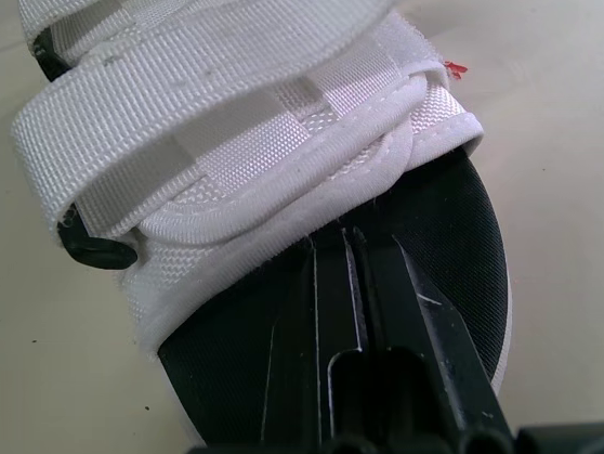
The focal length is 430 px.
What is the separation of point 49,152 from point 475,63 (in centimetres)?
16.2

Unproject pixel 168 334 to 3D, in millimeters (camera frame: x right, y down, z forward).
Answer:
(-28, 23, 91)

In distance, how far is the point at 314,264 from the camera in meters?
0.08

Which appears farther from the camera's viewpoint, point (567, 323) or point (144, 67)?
point (567, 323)

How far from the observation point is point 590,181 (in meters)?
0.14

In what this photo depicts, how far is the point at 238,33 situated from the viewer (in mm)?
78

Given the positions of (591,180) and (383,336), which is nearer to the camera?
(383,336)

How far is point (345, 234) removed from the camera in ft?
0.29

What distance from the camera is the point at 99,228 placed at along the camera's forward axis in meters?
0.08

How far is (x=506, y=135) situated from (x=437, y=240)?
75mm

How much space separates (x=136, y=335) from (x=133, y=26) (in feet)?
0.25

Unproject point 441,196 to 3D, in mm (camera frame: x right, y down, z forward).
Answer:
(34, -7, 101)

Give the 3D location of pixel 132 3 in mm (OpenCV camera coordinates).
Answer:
(-43, -56, 106)

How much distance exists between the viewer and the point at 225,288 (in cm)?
8.7

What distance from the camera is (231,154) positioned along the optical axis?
82mm

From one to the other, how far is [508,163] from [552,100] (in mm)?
40

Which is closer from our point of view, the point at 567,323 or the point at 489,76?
the point at 567,323

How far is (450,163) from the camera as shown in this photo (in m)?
0.10

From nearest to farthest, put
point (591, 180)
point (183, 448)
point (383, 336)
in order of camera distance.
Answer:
point (383, 336), point (183, 448), point (591, 180)

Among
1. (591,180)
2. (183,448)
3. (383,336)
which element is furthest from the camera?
(591,180)

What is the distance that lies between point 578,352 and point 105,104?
12.2 cm

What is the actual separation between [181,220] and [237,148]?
0.057 feet

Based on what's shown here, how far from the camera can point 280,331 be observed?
6.8 centimetres
